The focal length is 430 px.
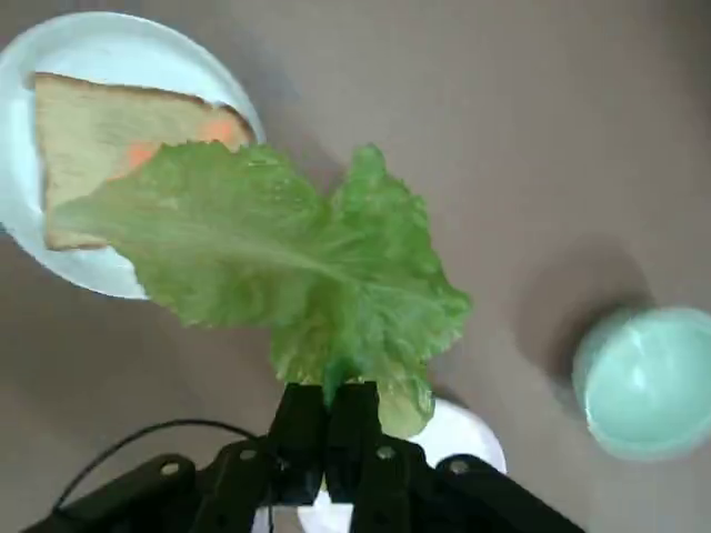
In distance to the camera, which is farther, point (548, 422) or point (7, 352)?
point (548, 422)

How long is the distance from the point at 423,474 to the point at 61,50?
1.072ft

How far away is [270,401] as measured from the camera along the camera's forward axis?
1.192 feet

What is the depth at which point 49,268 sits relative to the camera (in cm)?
29.8

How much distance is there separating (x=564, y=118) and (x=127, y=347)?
384mm

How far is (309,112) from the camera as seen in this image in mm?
306

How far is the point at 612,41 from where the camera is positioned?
0.311m

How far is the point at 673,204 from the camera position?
34.9 cm

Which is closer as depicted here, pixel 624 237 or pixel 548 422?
pixel 624 237

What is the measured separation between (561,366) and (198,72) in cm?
37.3

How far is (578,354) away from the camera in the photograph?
350 millimetres

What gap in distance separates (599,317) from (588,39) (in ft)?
0.726

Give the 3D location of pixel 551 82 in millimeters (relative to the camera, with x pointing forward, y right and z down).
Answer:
(315, 142, -139)

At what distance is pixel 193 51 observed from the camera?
273 mm

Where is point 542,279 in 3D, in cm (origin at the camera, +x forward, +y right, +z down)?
(35.6, 15.3, 0.7)

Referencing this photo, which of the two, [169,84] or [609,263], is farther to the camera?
[609,263]

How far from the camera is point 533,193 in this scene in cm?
33.6
